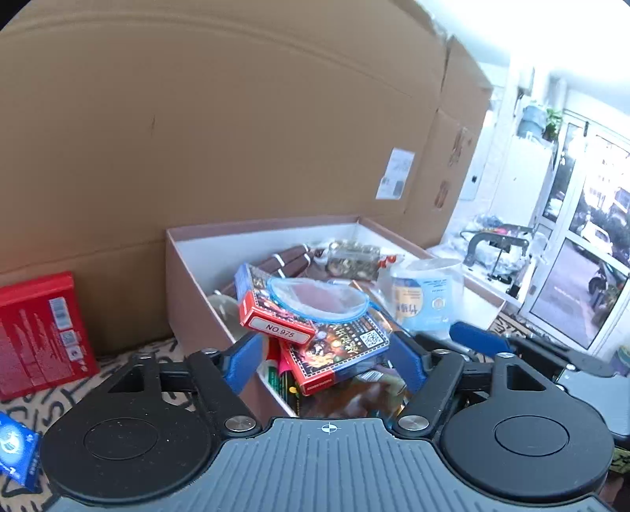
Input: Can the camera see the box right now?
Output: Yes
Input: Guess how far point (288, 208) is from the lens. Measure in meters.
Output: 0.359
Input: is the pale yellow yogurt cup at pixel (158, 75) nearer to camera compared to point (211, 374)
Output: No pale yellow yogurt cup in this image
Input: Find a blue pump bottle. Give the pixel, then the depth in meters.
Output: Not visible
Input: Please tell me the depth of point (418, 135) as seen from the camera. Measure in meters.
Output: 0.459
